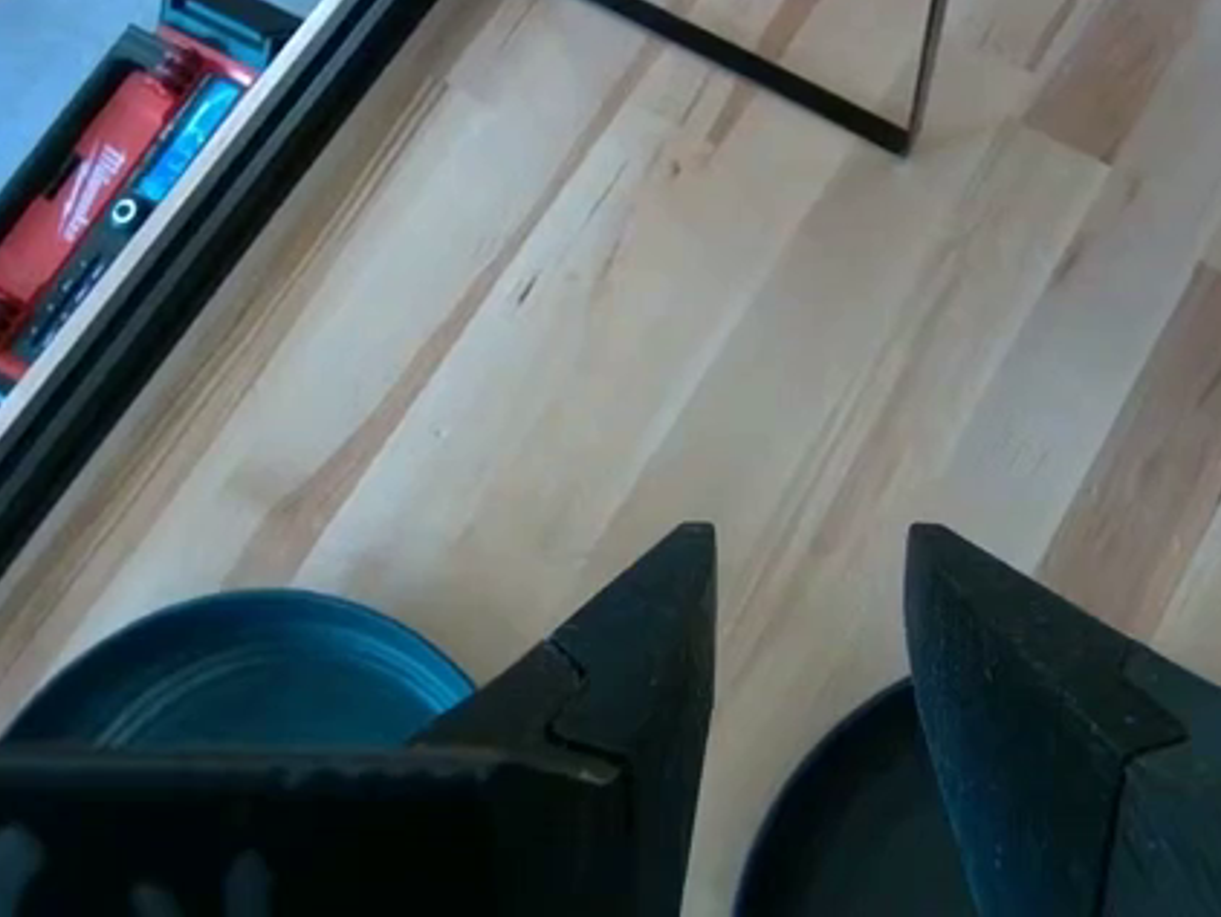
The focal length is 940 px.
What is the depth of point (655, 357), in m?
0.35
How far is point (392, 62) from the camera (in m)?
0.39
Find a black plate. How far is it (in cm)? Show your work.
Pixel: (282, 669)
Endpoints: (65, 669), (458, 669)
Apparent size = 458 - 65 = 393 px
Physical size ≈ 12.9 cm
Depth = focal length · physical size / apparent size = 940 · 12.9 / 393 = 30.9 cm
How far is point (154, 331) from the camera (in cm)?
35.6
